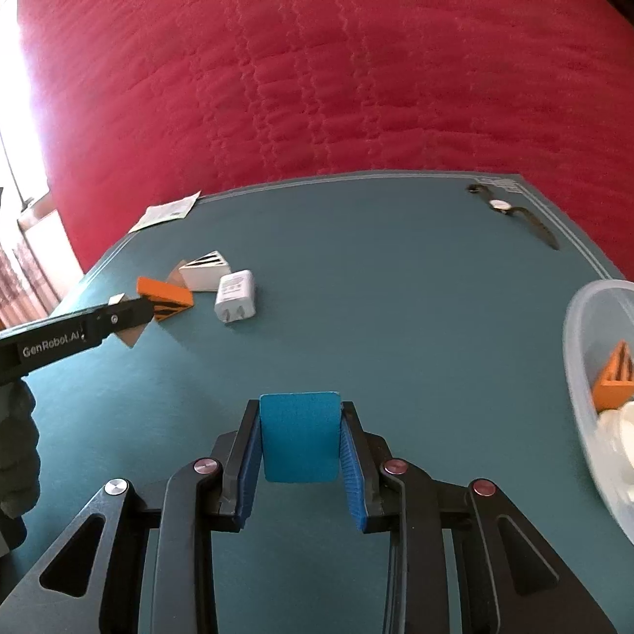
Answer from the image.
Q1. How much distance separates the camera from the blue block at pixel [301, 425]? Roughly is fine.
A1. 109 mm

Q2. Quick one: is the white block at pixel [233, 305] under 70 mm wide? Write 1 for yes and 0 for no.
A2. 1

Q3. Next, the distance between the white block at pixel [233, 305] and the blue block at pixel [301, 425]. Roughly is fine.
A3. 150 mm

